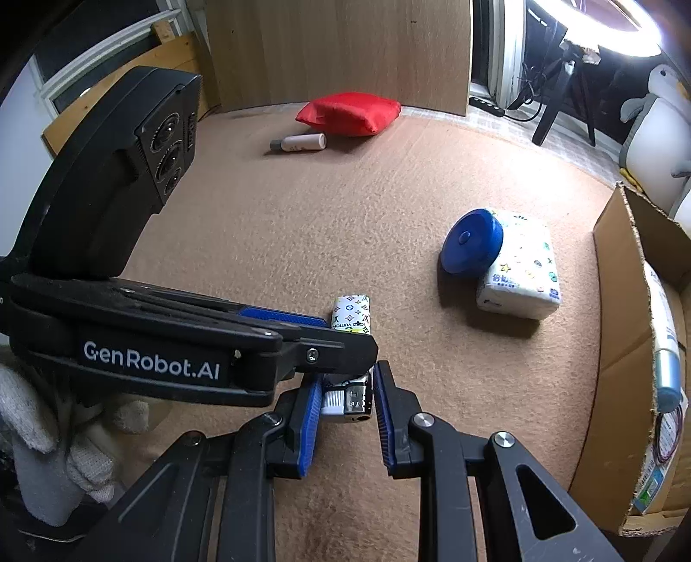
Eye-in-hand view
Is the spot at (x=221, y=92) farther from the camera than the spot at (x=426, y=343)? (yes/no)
Yes.

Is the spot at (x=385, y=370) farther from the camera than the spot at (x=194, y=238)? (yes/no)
No.

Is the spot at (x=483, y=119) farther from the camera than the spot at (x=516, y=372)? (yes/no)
Yes.

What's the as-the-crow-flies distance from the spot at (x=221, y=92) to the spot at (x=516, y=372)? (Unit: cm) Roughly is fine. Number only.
74

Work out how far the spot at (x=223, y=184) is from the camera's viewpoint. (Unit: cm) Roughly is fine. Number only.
28

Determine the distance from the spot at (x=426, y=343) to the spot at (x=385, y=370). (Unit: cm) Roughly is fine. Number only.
6

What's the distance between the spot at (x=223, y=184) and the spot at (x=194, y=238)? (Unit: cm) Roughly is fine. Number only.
9

